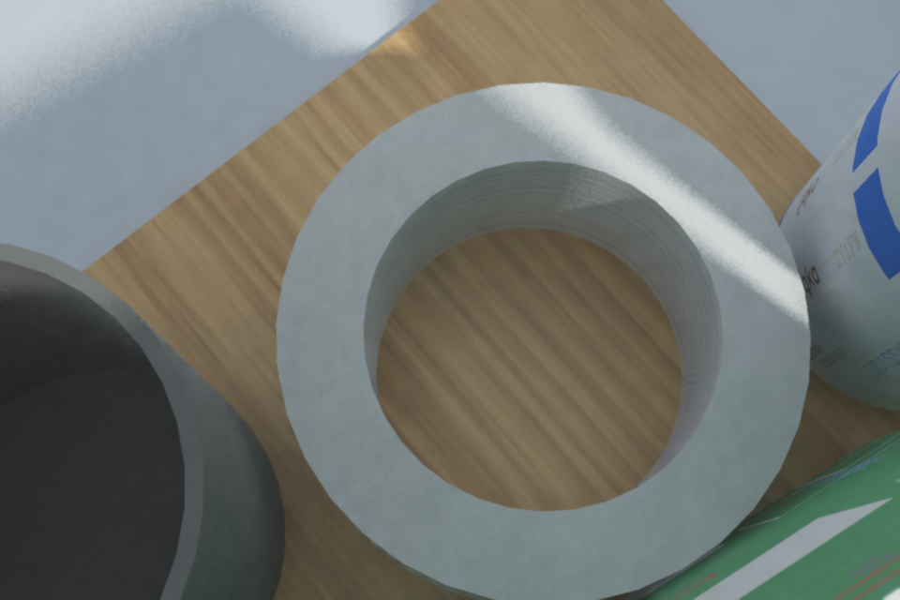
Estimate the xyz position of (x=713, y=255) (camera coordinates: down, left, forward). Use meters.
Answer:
(-0.010, -0.057, 0.267)

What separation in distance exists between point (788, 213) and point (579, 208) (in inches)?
2.04

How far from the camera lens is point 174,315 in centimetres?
31.3

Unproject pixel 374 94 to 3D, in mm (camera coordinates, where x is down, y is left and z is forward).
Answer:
(-54, 20, 328)

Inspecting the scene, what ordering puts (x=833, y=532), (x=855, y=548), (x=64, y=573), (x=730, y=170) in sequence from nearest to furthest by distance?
(x=855, y=548) < (x=833, y=532) < (x=730, y=170) < (x=64, y=573)

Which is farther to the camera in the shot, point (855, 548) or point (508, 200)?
point (508, 200)

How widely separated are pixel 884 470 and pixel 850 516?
0.038m

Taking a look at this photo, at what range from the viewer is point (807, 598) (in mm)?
128

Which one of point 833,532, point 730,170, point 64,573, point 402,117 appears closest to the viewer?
point 833,532

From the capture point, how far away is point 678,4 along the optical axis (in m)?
0.337

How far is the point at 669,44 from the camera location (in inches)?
13.04

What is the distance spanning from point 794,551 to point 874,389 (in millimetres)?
126

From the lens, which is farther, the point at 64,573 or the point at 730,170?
the point at 64,573

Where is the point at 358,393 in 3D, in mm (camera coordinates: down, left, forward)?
(19, 19, 259)

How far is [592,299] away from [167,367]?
0.449 ft

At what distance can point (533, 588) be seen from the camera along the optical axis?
249mm

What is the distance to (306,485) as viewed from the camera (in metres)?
0.302

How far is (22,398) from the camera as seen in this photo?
0.303m

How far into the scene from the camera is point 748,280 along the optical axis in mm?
265

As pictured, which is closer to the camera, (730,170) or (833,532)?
(833,532)

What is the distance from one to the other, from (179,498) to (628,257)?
125mm

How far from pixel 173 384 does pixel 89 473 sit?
0.107m

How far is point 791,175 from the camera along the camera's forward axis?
0.322m
